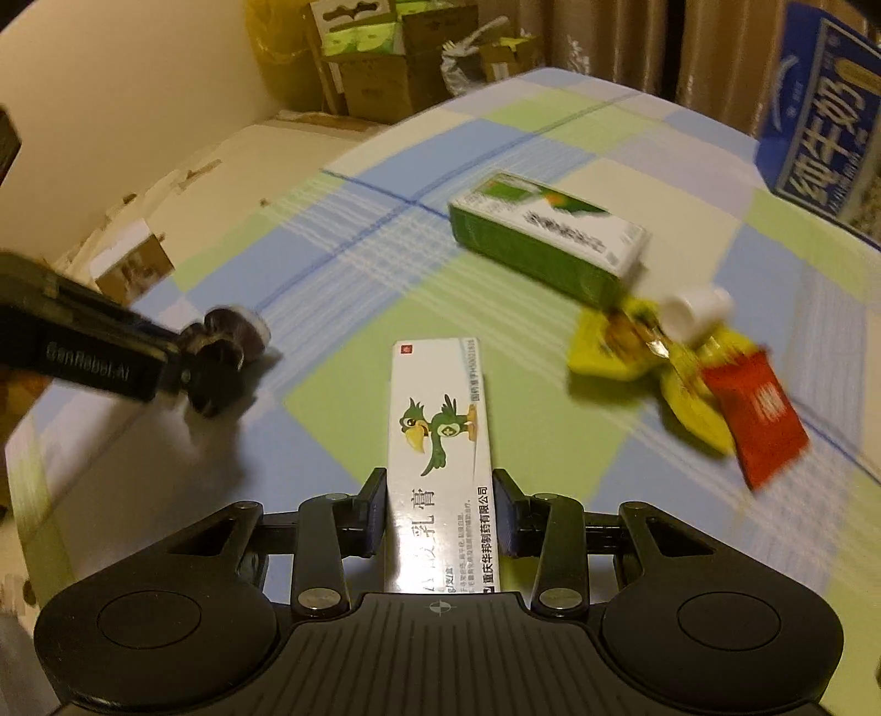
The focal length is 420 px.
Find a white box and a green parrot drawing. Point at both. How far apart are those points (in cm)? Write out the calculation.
White box: at (441, 510), depth ≈ 12.8 cm
Green parrot drawing: at (445, 423), depth ≈ 14.5 cm
Difference across the image ≈ 2.6 cm
Depth difference = 14.5 - 12.8 = 1.7 cm
Total distance = √(difference across the image² + depth difference²) = √(2.6² + 1.7²) = 3.1 cm
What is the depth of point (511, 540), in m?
0.099
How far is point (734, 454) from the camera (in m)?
0.163
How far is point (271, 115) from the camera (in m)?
1.298
